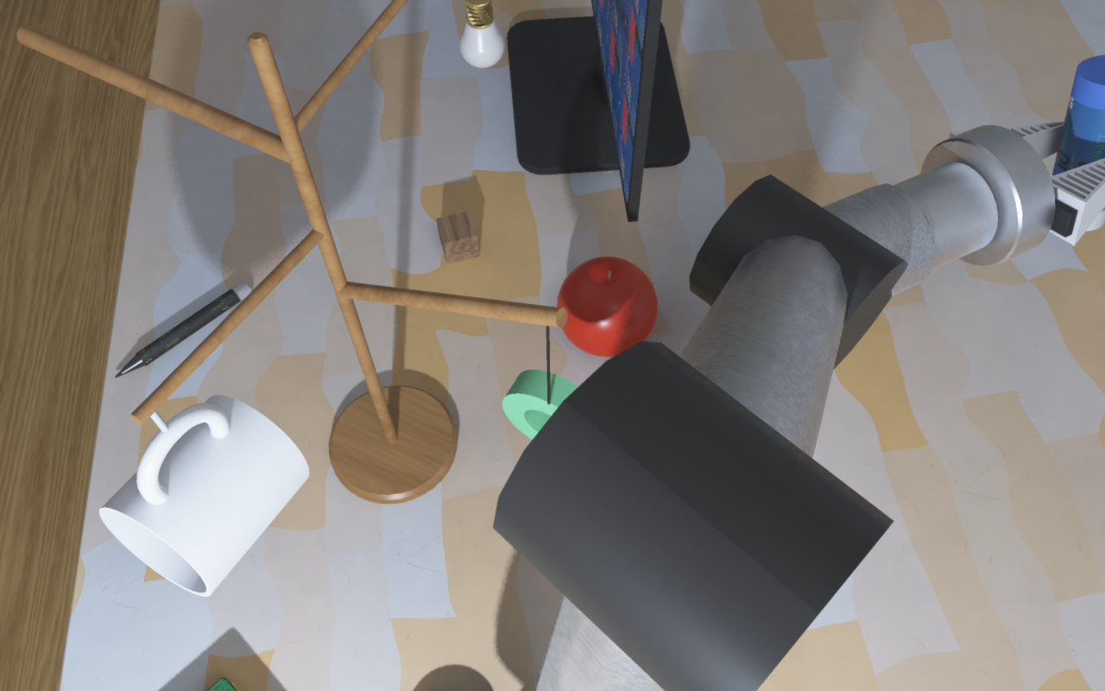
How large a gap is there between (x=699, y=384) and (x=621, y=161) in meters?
0.49

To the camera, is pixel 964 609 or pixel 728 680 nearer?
pixel 728 680

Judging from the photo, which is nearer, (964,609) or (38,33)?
(38,33)

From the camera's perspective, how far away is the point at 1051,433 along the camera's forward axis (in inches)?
29.45

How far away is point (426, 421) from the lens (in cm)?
74.1

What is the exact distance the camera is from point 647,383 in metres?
0.27

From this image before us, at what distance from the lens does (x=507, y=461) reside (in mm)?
737

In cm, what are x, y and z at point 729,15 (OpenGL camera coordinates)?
(19.5, 36.4, -102.3)

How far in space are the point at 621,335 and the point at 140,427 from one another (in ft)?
1.30

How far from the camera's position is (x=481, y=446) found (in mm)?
744

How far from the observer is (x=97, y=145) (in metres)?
2.02

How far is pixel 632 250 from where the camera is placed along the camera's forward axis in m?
0.85

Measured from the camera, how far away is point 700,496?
248mm

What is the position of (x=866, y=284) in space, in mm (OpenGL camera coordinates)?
(160, 31, -472)

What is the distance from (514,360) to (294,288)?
0.21 m

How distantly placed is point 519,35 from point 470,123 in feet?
0.42

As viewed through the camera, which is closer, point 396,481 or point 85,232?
point 396,481
